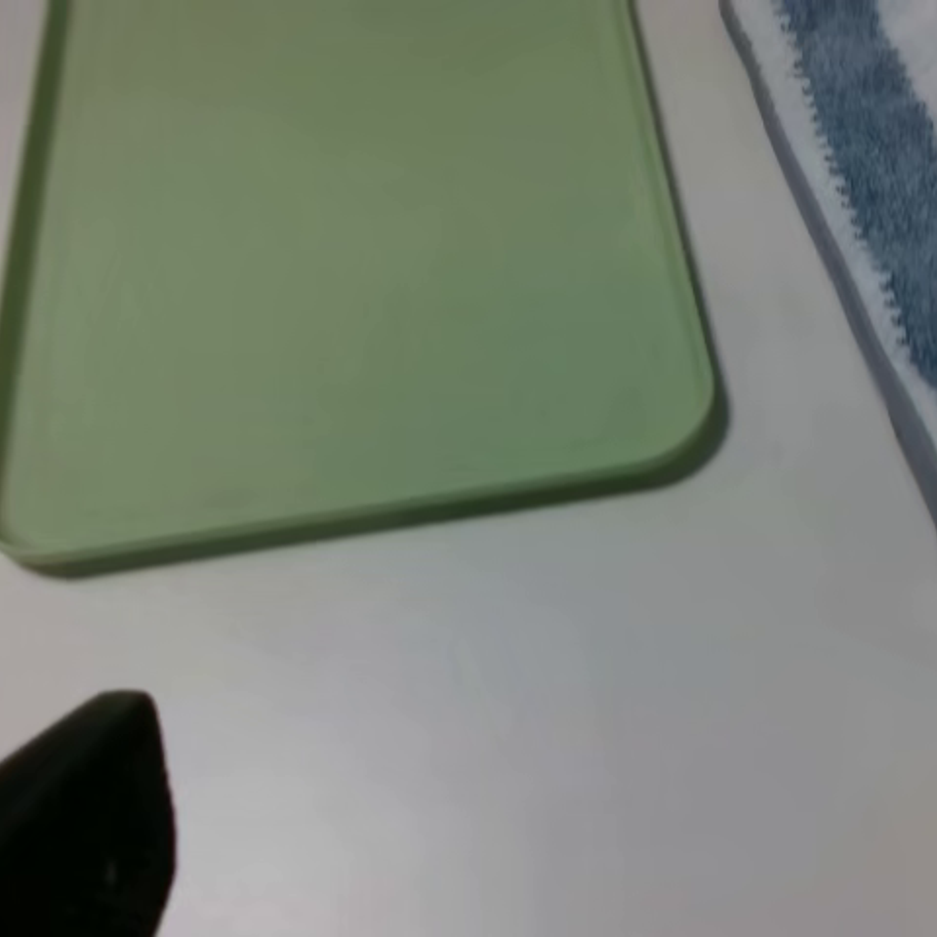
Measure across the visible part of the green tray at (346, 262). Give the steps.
Real span ≈ 26.9 cm
Edges: (4, 285), (692, 285)
Span in the image = 692 - 4 = 688 px
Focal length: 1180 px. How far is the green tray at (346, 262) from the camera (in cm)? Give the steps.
Depth = focal length · real span / span in the image = 1180 · 26.9 / 688 = 46.1 cm
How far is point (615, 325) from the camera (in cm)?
44.1
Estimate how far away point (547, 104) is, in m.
0.504
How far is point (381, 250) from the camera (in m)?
0.469
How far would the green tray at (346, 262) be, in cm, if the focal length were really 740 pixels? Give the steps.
Depth = focal length · real span / span in the image = 740 · 26.9 / 688 = 28.9 cm
